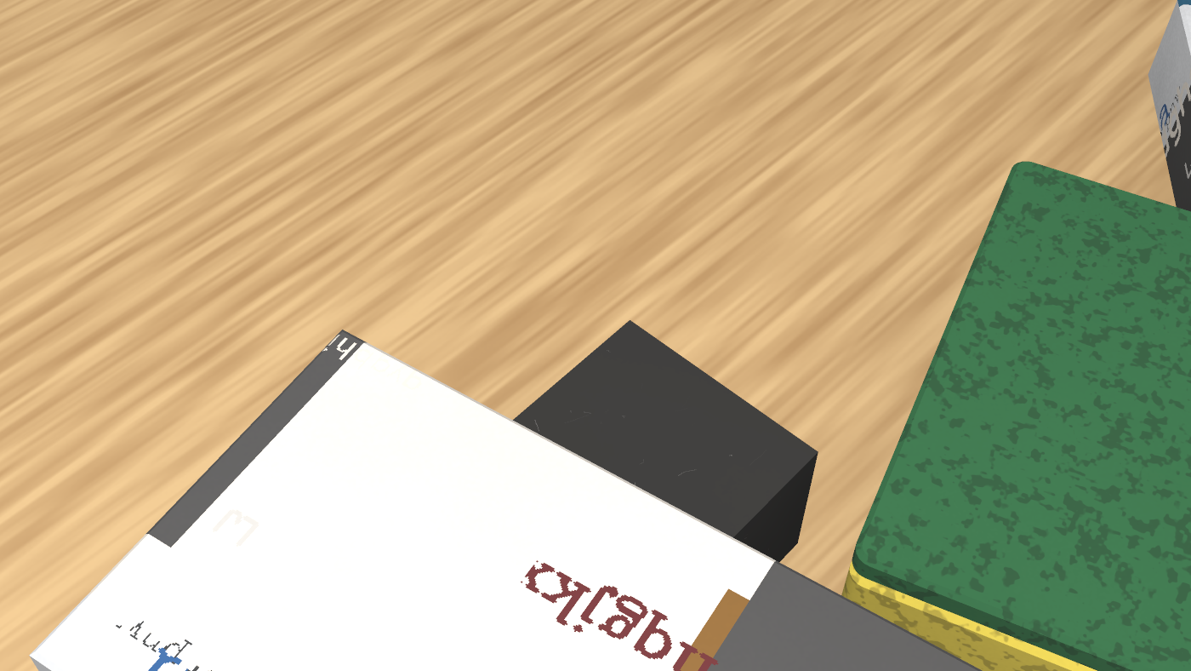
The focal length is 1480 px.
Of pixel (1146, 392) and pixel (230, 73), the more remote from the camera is pixel (230, 73).
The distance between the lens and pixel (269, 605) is 200 millimetres.
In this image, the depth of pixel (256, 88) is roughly 374 millimetres.
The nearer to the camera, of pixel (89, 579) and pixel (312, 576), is pixel (312, 576).
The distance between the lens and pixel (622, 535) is 208 millimetres.
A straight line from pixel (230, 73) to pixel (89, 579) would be 146 millimetres long.
